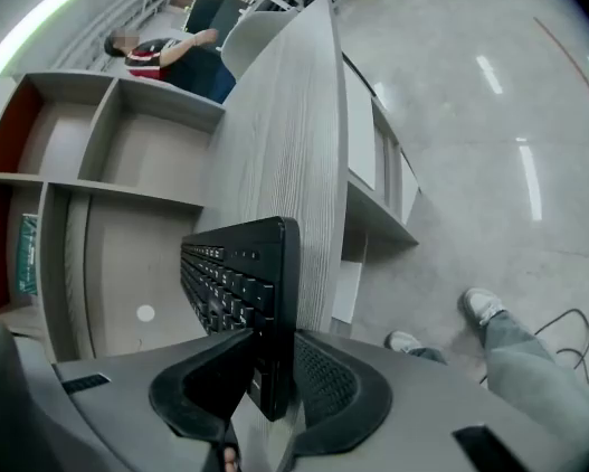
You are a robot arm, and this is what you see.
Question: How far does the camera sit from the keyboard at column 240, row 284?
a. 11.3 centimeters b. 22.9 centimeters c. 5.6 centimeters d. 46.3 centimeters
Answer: a

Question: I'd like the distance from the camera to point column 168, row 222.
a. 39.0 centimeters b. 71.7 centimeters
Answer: a

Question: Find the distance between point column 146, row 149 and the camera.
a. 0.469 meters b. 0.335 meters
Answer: b

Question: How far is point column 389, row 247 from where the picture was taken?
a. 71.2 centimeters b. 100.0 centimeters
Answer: a

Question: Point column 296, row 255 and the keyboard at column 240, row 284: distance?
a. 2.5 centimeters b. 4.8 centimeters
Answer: b

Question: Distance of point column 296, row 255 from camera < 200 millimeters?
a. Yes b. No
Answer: a

